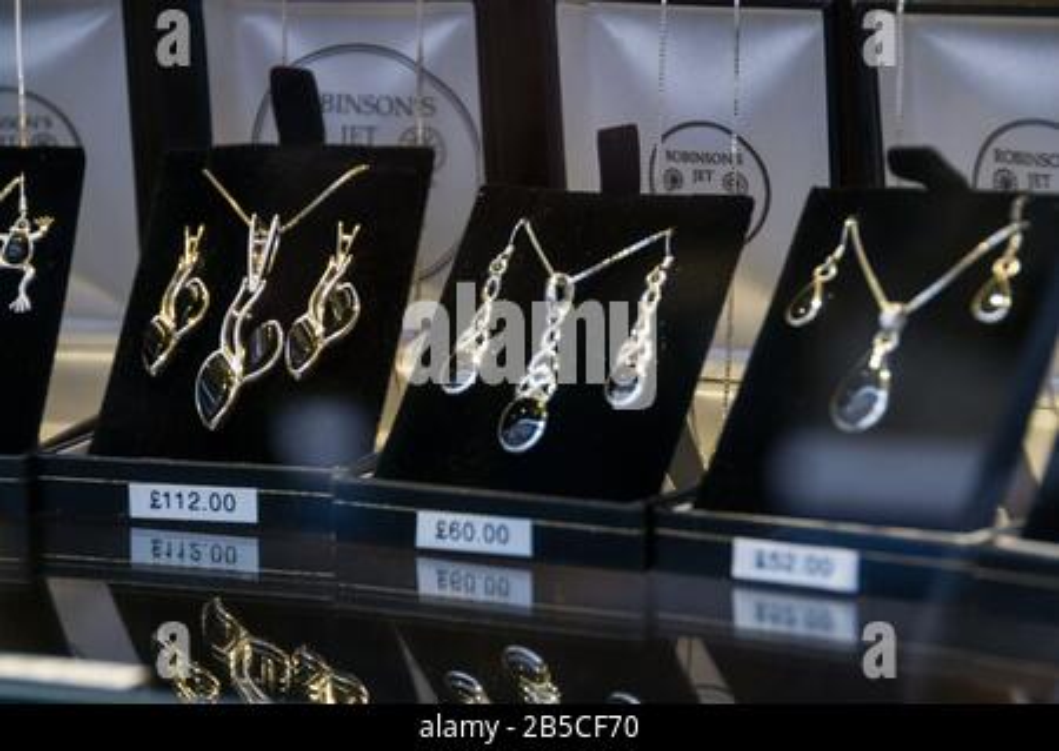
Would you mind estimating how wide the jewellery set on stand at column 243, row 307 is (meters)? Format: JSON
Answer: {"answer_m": 0.044}
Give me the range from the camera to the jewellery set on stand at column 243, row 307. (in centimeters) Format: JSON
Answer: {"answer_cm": 72.6}
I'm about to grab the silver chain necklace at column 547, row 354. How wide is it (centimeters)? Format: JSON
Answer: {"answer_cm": 4.6}
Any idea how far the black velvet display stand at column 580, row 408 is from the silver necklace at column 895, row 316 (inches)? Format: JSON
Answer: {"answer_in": 3.0}
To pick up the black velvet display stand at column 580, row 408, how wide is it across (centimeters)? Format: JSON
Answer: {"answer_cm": 6.2}
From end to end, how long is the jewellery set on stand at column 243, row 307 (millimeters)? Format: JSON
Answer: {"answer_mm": 70}
